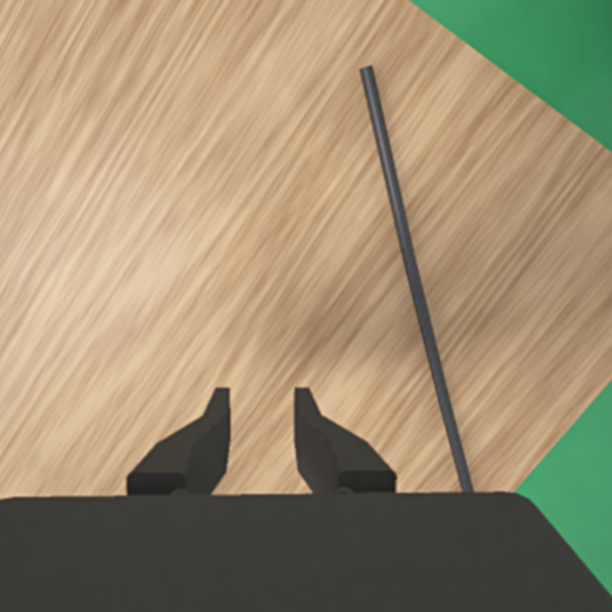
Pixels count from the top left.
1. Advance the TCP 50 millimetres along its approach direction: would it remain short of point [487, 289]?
Nope.
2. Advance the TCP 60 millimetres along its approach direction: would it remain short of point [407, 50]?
Nope.
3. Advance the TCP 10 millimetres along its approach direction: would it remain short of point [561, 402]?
Yep.
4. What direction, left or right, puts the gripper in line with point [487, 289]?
right
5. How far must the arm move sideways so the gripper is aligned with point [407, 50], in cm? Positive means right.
+5.4
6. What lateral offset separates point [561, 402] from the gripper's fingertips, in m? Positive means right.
+0.126
